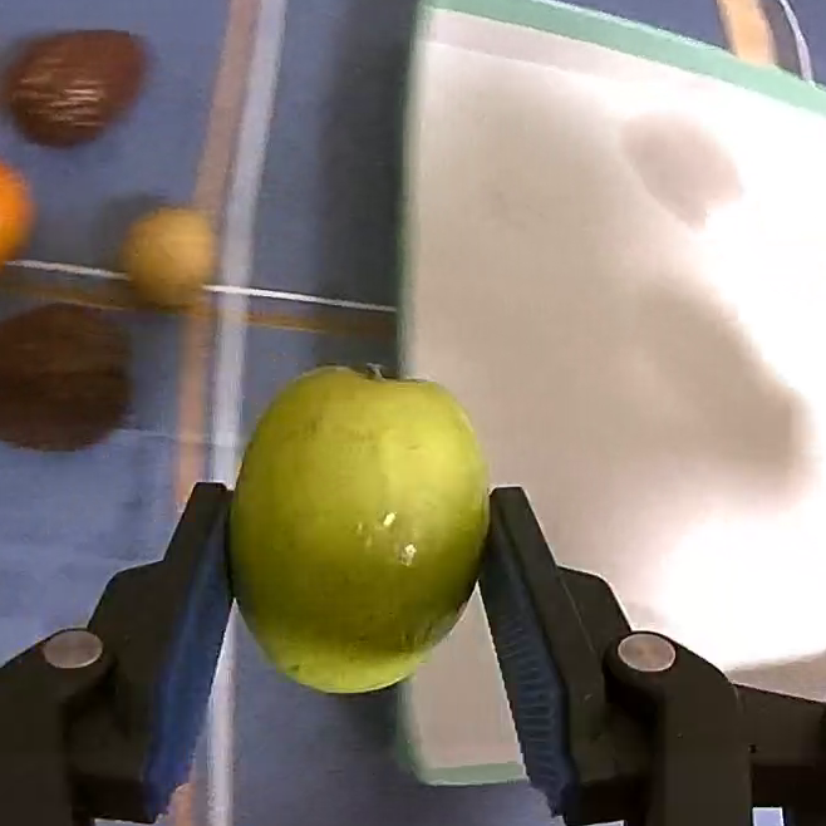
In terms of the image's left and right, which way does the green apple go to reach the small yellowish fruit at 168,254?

left

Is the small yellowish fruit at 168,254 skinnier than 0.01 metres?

no

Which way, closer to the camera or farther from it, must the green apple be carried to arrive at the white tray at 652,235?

farther

